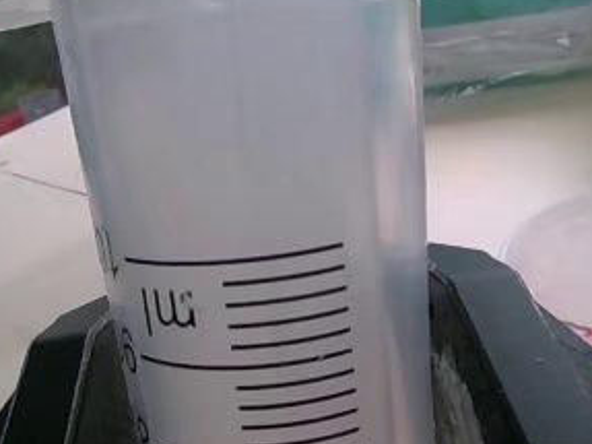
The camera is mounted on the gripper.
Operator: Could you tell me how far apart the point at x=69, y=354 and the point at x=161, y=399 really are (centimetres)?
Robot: Roughly 1.1 cm.
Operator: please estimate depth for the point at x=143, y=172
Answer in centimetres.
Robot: Around 7.7 cm.
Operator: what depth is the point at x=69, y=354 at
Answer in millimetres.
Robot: Somewhere near 84 mm.
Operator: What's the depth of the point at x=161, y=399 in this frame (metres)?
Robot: The depth is 0.084 m.
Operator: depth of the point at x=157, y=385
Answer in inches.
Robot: 3.3 in from the camera.
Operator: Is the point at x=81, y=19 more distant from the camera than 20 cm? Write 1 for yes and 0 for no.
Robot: 0
